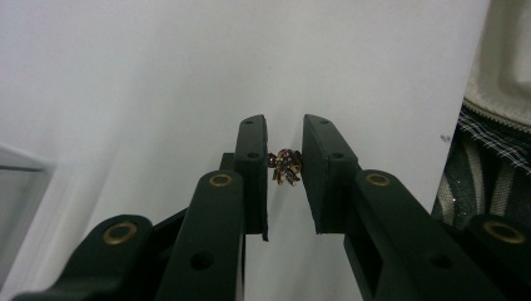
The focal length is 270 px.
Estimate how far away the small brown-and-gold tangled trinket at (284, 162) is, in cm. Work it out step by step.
Physical size ~ 1.3 cm
Endpoints: (284, 149), (284, 178)
Size in pixels = 178 - 149 = 29 px
Distance from the camera = focal length * physical size / size in pixels = 270 * 1.3 / 29 = 12.1 cm
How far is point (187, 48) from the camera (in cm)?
14.2
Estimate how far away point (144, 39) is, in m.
0.143
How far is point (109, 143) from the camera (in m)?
0.136
